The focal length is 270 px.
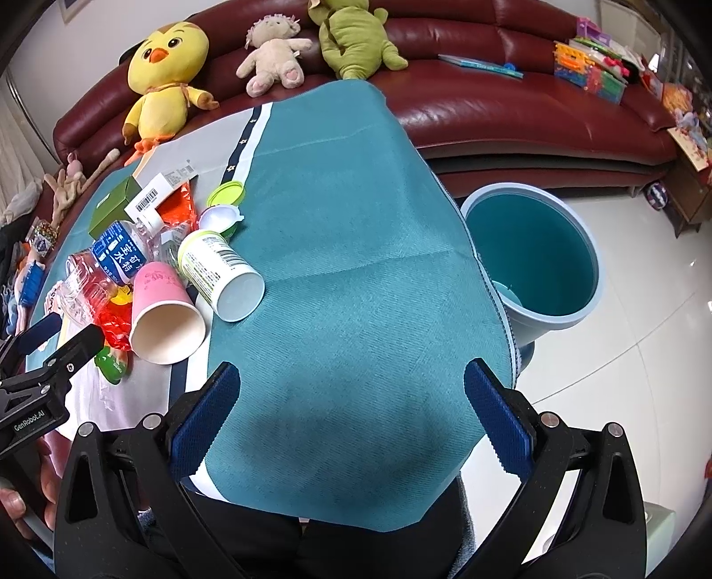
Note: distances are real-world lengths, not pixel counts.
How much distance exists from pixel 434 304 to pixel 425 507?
0.165 m

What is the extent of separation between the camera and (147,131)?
0.627 m

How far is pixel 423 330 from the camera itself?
20.1cm

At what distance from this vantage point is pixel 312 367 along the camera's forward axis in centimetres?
20.2

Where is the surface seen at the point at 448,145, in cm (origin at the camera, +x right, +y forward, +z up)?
(23.4, 57.0, 34.2)

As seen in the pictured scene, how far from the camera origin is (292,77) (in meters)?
0.604

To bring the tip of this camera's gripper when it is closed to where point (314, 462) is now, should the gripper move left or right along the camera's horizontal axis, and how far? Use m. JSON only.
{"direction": "left", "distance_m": 0.027}

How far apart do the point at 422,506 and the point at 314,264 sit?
0.745 feet

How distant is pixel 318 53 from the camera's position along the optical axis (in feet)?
2.250

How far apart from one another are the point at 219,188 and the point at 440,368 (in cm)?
34.8

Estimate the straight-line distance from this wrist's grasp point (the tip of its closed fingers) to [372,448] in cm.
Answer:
8.5

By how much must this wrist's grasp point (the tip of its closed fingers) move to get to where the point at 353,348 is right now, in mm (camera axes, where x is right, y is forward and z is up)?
(0, 75, -9)

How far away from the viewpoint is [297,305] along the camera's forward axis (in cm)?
22.9

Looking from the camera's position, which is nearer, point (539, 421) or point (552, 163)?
point (539, 421)

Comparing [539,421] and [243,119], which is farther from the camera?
[243,119]

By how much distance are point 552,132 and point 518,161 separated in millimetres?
153

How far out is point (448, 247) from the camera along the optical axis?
232 millimetres

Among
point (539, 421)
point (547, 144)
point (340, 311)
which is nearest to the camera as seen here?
point (539, 421)

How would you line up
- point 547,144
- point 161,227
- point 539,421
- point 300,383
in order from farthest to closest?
point 547,144 → point 161,227 → point 300,383 → point 539,421

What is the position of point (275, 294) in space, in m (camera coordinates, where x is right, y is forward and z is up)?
(-0.068, 0.238, -0.006)

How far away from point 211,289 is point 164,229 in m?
0.146

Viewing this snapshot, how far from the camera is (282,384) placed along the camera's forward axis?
0.198 meters

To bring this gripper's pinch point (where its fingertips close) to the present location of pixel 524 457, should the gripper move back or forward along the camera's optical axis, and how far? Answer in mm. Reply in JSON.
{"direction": "back", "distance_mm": 75}

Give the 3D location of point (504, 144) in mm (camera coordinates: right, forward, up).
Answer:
(405, 574, 378)

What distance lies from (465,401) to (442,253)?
12.6 cm

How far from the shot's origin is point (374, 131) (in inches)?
13.17

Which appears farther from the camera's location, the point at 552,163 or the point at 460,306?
the point at 552,163
